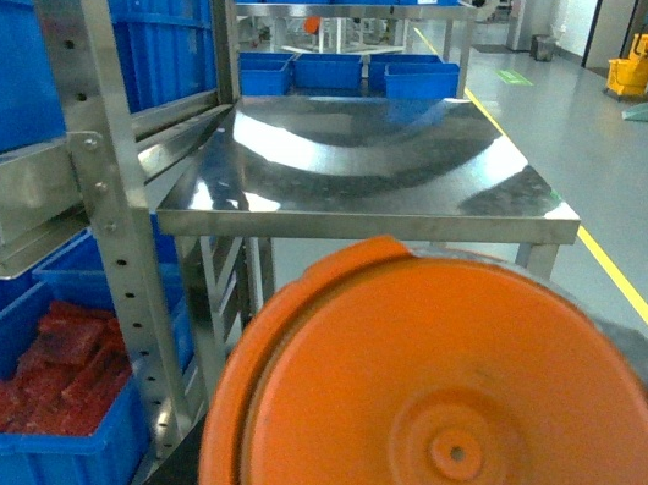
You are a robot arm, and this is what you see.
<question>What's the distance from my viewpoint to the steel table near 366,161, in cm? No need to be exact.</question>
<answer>81 cm</answer>
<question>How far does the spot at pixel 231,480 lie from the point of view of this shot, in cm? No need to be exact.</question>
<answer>9 cm</answer>
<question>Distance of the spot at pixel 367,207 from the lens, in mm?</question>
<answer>658 mm</answer>
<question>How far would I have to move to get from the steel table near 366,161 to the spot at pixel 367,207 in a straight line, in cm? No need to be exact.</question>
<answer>17 cm</answer>
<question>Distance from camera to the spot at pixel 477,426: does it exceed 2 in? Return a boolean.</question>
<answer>true</answer>
